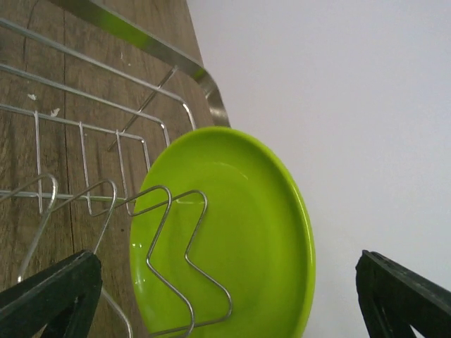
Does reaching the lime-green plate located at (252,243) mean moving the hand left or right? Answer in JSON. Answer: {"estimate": "right"}
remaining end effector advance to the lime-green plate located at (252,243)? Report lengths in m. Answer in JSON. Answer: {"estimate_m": 0.060}
